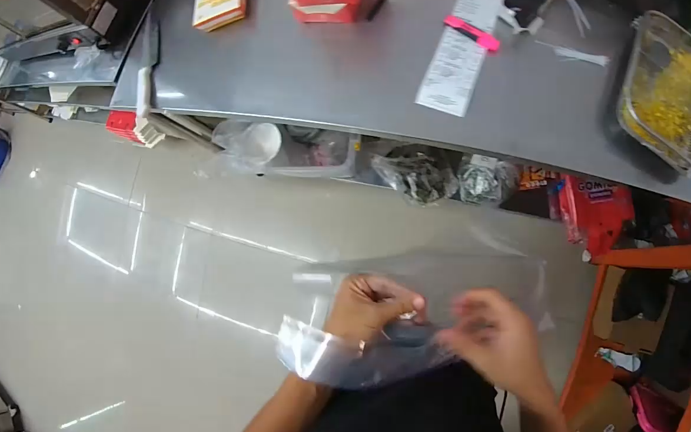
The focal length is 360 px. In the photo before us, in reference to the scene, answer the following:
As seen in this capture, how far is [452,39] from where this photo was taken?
1.821ft

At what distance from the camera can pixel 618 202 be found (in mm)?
959

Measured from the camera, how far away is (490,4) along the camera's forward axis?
1.762ft

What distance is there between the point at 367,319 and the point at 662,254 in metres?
1.289

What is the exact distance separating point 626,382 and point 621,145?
1.014m

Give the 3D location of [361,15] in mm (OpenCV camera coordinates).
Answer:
(22, -367, 591)

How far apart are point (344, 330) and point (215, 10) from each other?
0.641 meters

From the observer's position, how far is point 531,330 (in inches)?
12.54

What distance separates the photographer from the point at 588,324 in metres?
1.022

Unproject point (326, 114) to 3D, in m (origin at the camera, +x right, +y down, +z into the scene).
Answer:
(-0.061, -0.313, 1.089)

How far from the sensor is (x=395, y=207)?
1253mm

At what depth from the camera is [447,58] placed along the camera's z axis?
1.807 feet

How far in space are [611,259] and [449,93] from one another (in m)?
0.895

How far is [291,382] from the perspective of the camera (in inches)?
14.85

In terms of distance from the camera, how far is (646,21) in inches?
17.33

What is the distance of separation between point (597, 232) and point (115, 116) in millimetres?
2069

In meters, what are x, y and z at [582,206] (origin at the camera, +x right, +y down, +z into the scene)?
(0.775, -0.030, 1.008)
